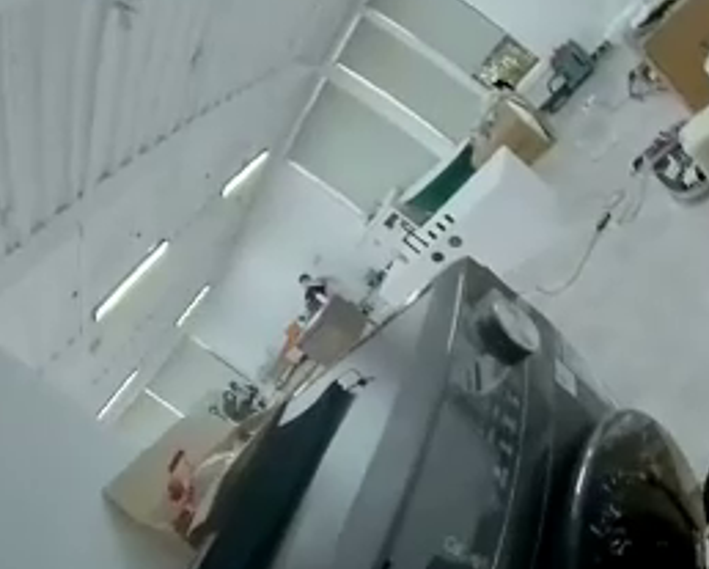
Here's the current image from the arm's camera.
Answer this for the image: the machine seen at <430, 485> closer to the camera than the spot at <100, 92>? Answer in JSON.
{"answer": true}

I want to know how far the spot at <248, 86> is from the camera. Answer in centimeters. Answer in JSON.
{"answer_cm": 463.9}

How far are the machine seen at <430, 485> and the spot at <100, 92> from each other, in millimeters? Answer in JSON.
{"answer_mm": 2897}

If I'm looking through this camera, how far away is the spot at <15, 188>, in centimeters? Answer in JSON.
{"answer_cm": 194.7}

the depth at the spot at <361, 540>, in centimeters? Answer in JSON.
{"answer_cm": 26.9}

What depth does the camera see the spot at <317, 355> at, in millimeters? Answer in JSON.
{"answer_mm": 5416}

